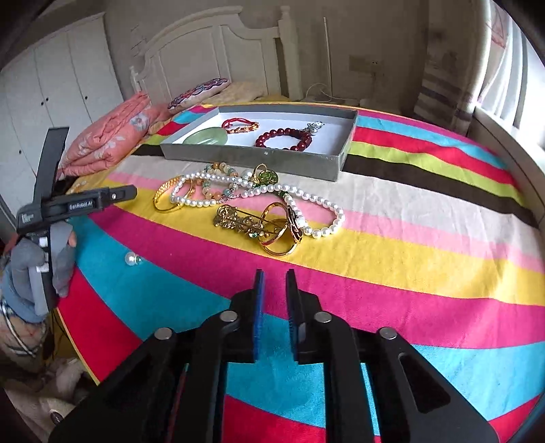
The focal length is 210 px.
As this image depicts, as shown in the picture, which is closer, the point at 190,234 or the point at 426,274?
the point at 426,274

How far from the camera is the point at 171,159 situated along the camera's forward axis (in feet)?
1.035

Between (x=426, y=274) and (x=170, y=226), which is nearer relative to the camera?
(x=426, y=274)

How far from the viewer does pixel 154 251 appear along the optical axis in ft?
0.602

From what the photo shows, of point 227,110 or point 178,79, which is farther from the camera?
point 178,79

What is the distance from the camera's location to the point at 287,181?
22.6 cm

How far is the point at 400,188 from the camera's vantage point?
0.648 feet

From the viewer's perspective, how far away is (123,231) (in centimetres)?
21.3

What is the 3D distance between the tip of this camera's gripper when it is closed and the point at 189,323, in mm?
72

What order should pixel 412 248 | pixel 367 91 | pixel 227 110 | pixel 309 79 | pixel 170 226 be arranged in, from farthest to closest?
pixel 309 79 > pixel 367 91 > pixel 227 110 > pixel 170 226 > pixel 412 248

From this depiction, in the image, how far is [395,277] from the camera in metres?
0.135

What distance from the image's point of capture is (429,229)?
0.514 feet

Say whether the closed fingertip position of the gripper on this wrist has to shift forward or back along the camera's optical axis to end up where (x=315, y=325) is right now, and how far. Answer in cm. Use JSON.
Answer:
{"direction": "back", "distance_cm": 5.5}

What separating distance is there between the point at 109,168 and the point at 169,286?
1.091m

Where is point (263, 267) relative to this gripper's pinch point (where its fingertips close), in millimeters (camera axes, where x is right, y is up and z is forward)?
(-9, 4, 29)

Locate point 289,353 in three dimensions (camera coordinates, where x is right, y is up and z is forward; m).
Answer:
(0.009, -0.079, 0.113)

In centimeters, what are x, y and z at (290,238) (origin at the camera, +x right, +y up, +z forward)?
(1.4, -1.1, 17.3)

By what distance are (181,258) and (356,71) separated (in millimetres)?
1126

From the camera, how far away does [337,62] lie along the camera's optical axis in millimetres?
792

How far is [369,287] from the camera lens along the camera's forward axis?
0.441 ft

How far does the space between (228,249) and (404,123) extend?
1.311ft

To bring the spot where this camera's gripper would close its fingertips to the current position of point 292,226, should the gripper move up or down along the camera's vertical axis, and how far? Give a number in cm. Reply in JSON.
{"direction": "up", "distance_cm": 3.6}

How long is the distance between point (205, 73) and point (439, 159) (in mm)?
1409

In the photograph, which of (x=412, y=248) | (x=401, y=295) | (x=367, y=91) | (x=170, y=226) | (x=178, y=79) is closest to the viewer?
(x=401, y=295)

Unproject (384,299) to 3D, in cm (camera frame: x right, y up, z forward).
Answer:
(7.7, -5.1, 12.6)

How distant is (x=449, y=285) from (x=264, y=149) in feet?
0.733

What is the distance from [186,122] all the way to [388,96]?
96.0 cm
